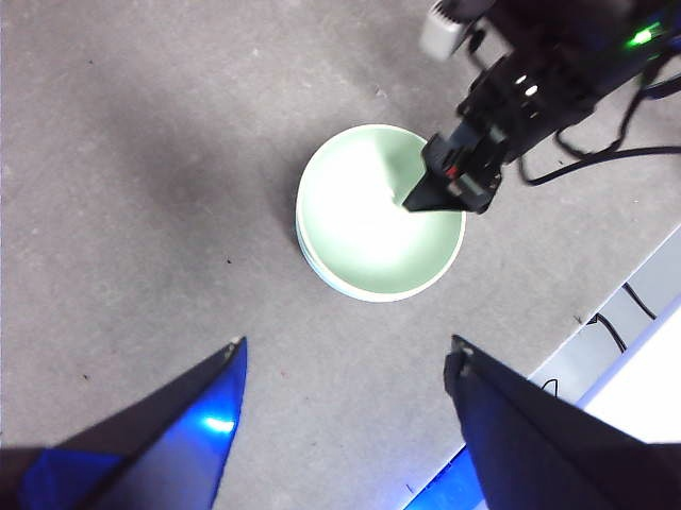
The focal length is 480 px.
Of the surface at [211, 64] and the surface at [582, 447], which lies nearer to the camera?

The surface at [582, 447].

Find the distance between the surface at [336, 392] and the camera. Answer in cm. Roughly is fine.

42 cm.

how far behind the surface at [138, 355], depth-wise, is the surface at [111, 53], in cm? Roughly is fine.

7 cm.

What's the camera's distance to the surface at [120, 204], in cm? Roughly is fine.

44 cm.

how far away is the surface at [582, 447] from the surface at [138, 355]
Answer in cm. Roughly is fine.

39 cm.

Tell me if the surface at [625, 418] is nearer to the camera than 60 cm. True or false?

True.

